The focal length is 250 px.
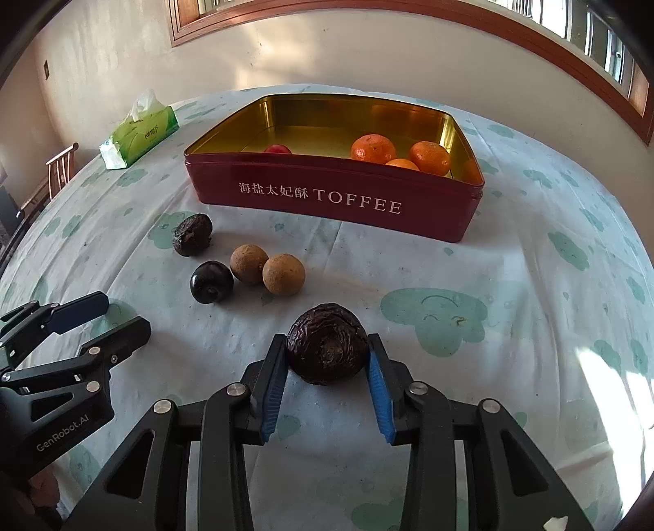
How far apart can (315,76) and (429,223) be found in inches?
24.39

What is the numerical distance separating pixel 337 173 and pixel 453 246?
0.099m

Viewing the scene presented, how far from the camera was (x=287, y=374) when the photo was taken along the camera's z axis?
11.0cm

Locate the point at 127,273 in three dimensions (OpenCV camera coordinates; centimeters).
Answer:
(-16.4, -0.4, 16.1)

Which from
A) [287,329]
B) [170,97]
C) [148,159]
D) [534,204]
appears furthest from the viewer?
[170,97]

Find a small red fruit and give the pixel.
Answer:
(277, 148)

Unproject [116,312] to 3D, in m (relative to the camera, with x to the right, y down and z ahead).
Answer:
(-0.158, 0.027, 0.140)

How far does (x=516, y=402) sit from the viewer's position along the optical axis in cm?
10.0

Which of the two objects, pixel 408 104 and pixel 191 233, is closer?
pixel 191 233

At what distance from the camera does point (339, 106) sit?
259mm

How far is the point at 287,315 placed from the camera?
14.0 cm

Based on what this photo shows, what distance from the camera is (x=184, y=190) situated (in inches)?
8.62

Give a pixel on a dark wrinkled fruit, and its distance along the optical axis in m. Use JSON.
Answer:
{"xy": [325, 342], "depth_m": 0.102}

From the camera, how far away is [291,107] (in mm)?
271

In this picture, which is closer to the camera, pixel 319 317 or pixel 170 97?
pixel 319 317

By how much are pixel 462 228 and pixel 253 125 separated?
0.861 feet

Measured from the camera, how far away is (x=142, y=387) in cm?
11.1

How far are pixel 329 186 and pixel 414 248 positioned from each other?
7.2 cm

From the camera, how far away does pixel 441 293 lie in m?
0.146
